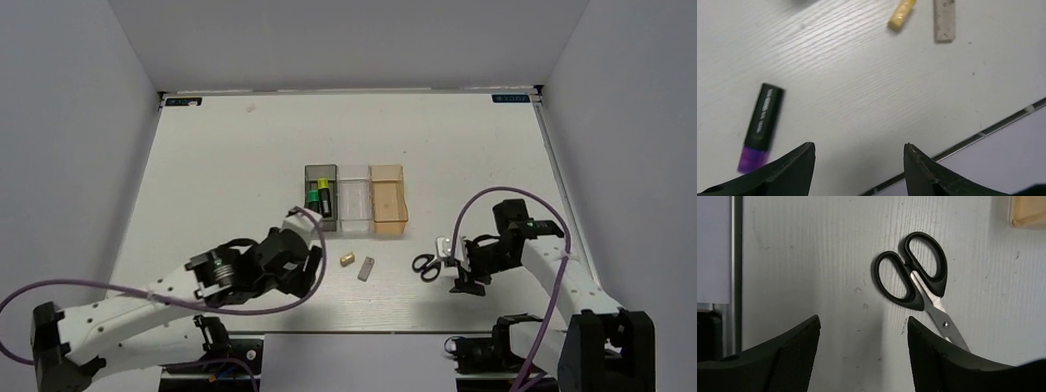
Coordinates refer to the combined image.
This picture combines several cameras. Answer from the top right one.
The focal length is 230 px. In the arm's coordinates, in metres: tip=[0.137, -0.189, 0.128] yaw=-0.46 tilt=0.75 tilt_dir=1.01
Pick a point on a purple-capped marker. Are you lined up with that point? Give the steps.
Purple-capped marker: at (761, 126)
Spot straight below the gripper: (853, 122)
Gap right in the picture ≈ -0.100 m
Gap up in the picture ≈ -0.001 m
Picture right, in the arm's axes = (cos(yaw), sin(yaw)) = (cos(-0.46), sin(-0.46)) = (0.896, -0.444)
Picture up, in the arm's axes = (-sin(yaw), cos(yaw)) = (0.444, 0.896)
Move = gap right × picture right + gap up × picture up = -0.100 × (0.896, -0.444) + (-0.001) × (0.444, 0.896) = (-0.090, 0.044) m
New position = tip + move = (0.137, -0.189) + (-0.090, 0.044) = (0.047, -0.145) m
Length of the move = √((-0.090)² + 0.044²) = 0.100 m
Lined up (within 0.02 m)? 0.100 ≥ 0.02, so no
